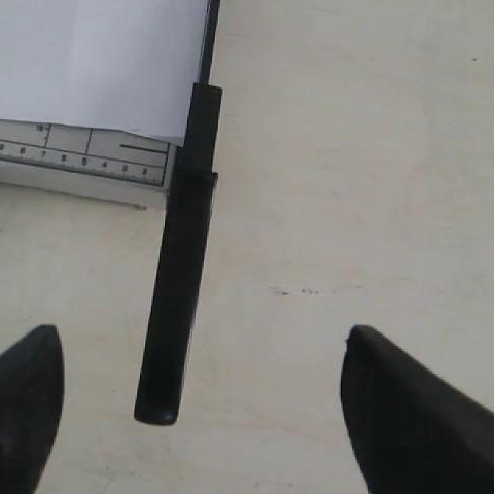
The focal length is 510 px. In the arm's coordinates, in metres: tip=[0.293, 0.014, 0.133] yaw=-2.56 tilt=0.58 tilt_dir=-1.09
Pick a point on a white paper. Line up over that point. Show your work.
White paper: at (101, 64)
Going straight down, the gripper lands at: (186, 354)
Gap right in the picture ≈ -0.045 m
Gap up in the picture ≈ 0.144 m
Picture right, in the arm's axes = (cos(yaw), sin(yaw)) = (cos(-2.56), sin(-2.56)) = (-0.836, -0.549)
Picture up, in the arm's axes = (-sin(yaw), cos(yaw)) = (0.549, -0.836)
Move = gap right × picture right + gap up × picture up = -0.045 × (-0.836, -0.549) + 0.144 × (0.549, -0.836) = (0.117, -0.096) m
Goal = tip + move = (0.293, 0.014) + (0.117, -0.096) = (0.410, -0.082) m
Length of the move = √(0.117² + (-0.096)²) = 0.151 m
Lined up already (within 0.02 m)? 0.151 ≥ 0.02, so no
